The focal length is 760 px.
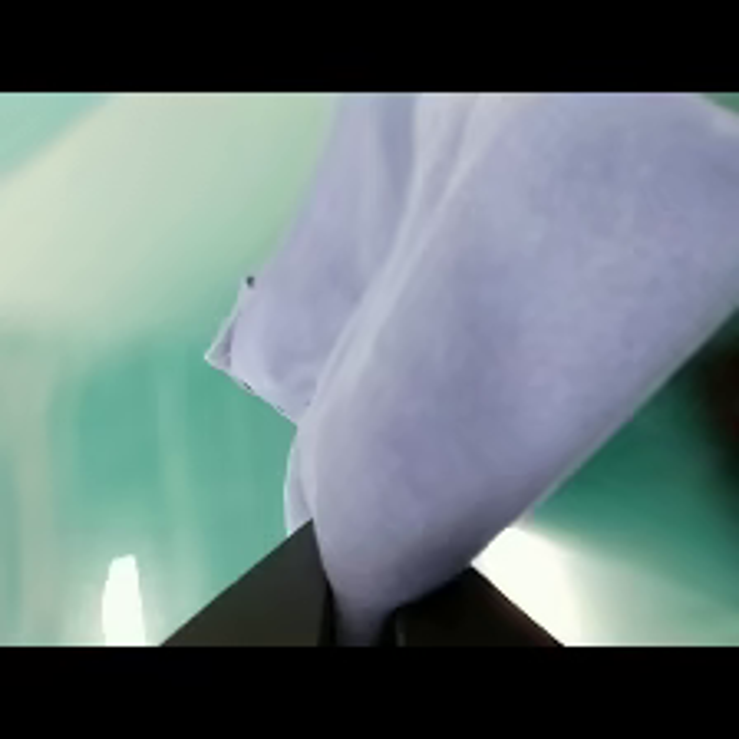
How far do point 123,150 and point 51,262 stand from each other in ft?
0.299

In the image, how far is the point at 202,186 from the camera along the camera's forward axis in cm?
40.7

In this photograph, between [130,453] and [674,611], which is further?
[130,453]

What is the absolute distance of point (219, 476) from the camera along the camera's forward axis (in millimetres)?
398

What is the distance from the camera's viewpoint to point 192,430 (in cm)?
40.9

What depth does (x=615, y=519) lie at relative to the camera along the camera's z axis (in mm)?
277

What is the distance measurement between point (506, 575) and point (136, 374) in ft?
0.789

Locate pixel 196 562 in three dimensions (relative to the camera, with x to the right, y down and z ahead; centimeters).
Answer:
(-6.7, 8.1, 40.5)

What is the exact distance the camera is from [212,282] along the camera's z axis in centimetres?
40.2

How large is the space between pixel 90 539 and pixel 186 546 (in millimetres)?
81

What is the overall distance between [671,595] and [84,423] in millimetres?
337

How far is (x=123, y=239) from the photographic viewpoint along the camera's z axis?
444mm

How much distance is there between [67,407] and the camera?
473 mm

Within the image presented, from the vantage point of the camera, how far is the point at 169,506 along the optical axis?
16.48 inches

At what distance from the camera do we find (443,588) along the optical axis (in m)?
0.123

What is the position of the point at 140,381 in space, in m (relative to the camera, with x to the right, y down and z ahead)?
(-0.103, -0.017, 0.434)

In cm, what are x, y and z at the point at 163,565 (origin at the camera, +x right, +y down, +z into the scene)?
(-8.7, 8.6, 42.0)

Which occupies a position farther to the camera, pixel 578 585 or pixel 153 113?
pixel 153 113

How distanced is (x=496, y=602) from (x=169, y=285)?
0.338m

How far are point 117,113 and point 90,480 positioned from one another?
0.718 feet
